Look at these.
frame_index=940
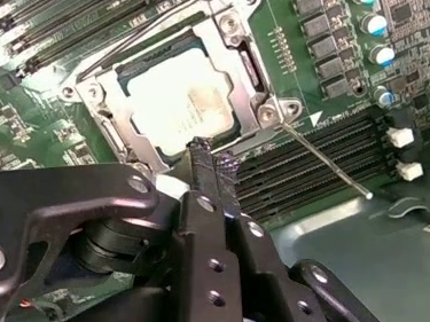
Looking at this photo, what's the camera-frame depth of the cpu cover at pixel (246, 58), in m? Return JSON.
{"estimate_m": 0.214}
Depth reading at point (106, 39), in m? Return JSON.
{"estimate_m": 0.206}
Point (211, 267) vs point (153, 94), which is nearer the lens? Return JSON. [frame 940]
{"estimate": "point (211, 267)"}
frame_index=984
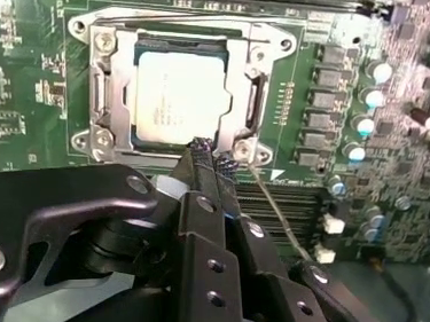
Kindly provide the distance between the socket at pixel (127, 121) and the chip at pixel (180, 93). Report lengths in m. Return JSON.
{"estimate_m": 0.029}
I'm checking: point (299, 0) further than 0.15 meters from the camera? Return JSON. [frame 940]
{"estimate": true}
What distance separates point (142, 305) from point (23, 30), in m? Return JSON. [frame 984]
{"estimate_m": 0.167}
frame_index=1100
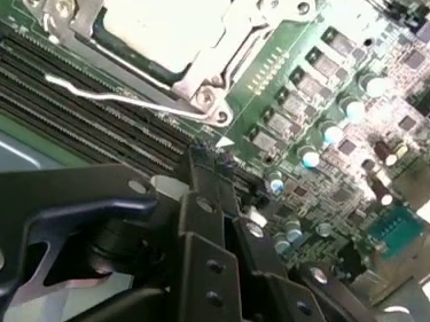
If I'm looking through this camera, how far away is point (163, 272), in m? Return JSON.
{"estimate_m": 0.097}
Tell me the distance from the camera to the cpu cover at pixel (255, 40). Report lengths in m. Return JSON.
{"estimate_m": 0.193}
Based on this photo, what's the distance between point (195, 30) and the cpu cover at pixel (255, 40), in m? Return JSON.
{"estimate_m": 0.025}
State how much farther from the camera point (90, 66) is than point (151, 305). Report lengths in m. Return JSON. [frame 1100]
{"estimate_m": 0.117}
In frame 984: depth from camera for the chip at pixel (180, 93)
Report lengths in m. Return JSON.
{"estimate_m": 0.213}
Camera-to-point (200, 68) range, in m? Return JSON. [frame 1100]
{"estimate_m": 0.194}
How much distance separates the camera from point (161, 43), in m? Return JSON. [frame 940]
{"estimate_m": 0.205}
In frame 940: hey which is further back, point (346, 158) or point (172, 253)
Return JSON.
{"estimate": "point (346, 158)"}
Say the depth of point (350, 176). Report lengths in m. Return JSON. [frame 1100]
{"estimate_m": 0.231}
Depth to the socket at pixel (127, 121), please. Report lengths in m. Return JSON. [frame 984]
{"estimate_m": 0.218}
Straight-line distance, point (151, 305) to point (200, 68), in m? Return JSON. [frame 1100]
{"estimate_m": 0.131}
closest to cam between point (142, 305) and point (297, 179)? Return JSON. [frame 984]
{"estimate": "point (142, 305)"}
